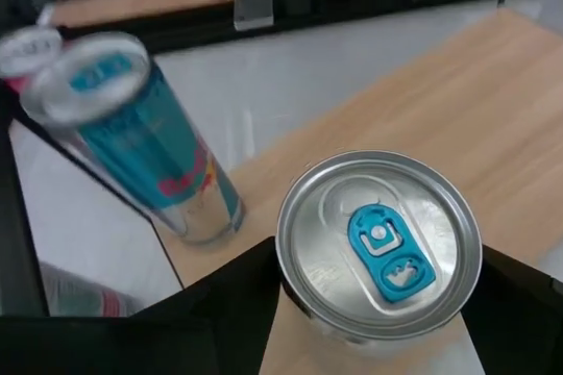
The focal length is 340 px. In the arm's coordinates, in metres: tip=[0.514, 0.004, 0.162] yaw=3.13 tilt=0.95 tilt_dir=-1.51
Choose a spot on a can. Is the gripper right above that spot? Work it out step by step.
Can: pixel (380, 250)
Spot straight below the gripper: (361, 249)
Offset right in the picture ≈ 0.004 m
Offset up in the picture ≈ -0.010 m
Picture right, in the arm's axes = (cos(yaw), sin(yaw)) = (cos(3.13), sin(3.13)) = (-1.000, 0.012)
Picture up, in the arm's axes = (-sin(yaw), cos(yaw)) = (-0.012, -1.000)
Move = offset right * picture right + offset up * picture up = 0.004 * (-1.000, 0.012) + (-0.010) * (-0.012, -1.000) = (-0.004, 0.010) m
Target = tip + move = (0.514, 0.004) + (-0.004, 0.010) = (0.510, 0.014) m
Distance to move = sqrt((-0.004)^2 + 0.010^2) = 0.011 m
Lined up (within 0.02 m)? 0.011 < 0.02, so yes
